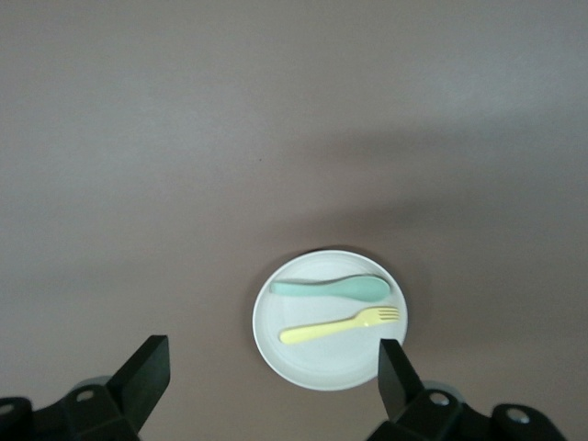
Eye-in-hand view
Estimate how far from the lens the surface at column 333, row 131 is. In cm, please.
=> 42.5 cm
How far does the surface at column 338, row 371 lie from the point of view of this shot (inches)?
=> 19.4 in
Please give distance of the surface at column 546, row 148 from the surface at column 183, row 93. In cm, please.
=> 44.4 cm
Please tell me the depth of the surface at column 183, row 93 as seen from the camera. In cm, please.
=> 41.0 cm
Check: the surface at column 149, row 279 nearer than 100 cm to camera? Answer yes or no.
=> yes
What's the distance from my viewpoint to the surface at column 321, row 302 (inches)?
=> 18.6 in
